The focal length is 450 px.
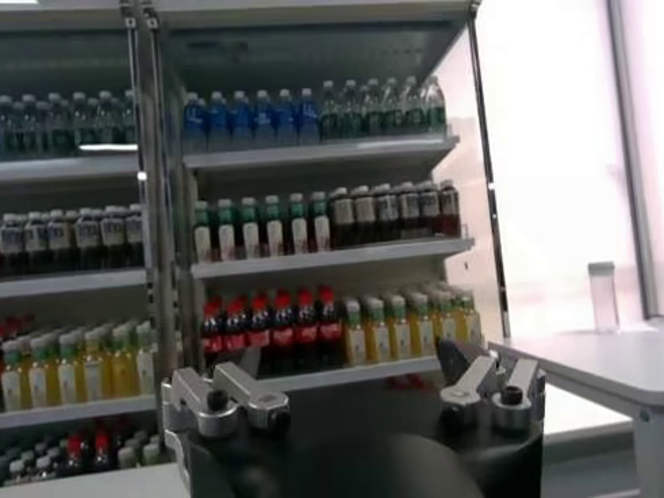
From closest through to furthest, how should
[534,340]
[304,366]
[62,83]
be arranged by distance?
[534,340] → [304,366] → [62,83]

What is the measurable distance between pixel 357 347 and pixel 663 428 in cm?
79.6

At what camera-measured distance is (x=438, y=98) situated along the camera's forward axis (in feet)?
4.851

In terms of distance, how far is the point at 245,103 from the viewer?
1432 mm

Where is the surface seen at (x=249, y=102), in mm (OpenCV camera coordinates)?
(-264, -469, 1442)

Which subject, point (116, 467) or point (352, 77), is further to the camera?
point (352, 77)

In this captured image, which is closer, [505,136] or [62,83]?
[62,83]

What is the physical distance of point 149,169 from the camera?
1215 mm

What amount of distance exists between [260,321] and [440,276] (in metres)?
0.766

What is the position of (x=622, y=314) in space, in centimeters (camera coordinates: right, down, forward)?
(135.0, 30.4, 204.1)

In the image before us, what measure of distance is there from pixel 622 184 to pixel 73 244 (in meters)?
2.269

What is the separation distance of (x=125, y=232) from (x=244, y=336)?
471mm

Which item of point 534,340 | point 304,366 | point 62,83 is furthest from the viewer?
point 62,83

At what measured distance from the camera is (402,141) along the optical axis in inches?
56.49

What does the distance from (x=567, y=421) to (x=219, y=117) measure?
191.5cm

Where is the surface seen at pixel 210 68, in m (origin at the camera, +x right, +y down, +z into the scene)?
(-0.431, -0.639, 1.597)

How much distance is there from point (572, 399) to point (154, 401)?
1753 mm

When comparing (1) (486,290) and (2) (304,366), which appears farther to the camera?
(1) (486,290)

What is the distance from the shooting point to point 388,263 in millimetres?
1717

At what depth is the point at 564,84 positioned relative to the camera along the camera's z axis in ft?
6.778

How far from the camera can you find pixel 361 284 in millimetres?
1702

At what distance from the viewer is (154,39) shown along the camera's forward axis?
4.050 ft

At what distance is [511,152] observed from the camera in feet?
6.606
